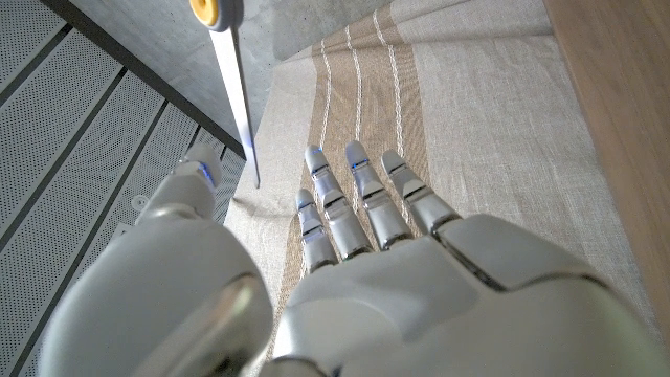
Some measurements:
Which is the closer of the two, pixel (602, 131) or pixel (210, 94)? Tell me briefly.
Answer: Should be pixel (602, 131).
Pixel (172, 74) is how far from pixel (602, 131)? Measure in cm. Answer in a sentence.
Answer: It comes to 157.8 centimetres.
Would you say pixel (206, 92) lies more than 200 centimetres from where the camera is?
Answer: no
